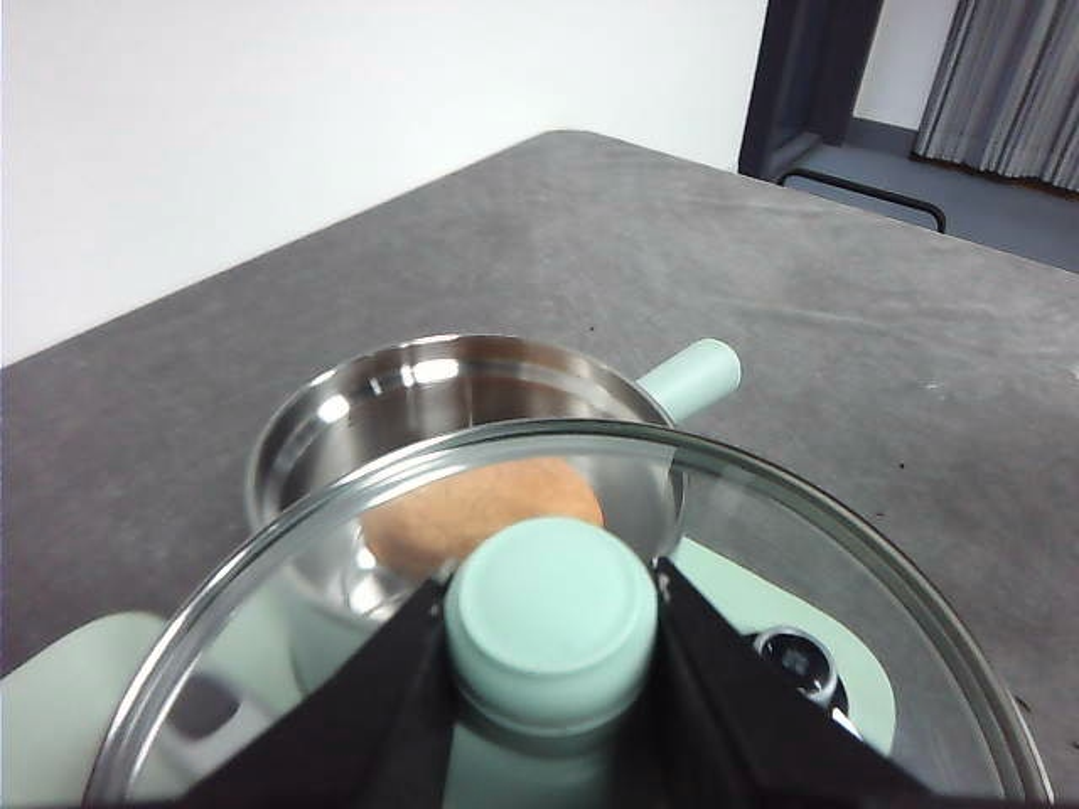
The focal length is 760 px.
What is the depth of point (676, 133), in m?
1.22
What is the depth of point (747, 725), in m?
0.08
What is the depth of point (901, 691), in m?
0.15
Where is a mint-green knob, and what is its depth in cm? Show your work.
Position in the image: (552, 599)
Edges: (552, 518), (552, 735)
Apparent size = 735 - 518 = 217 px
Real size: about 3.1 cm
Distance = focal length * real size / apparent size = 760 * 3.1 / 217 = 10.9 cm
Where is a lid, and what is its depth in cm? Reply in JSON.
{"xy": [799, 573], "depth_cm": 17.6}
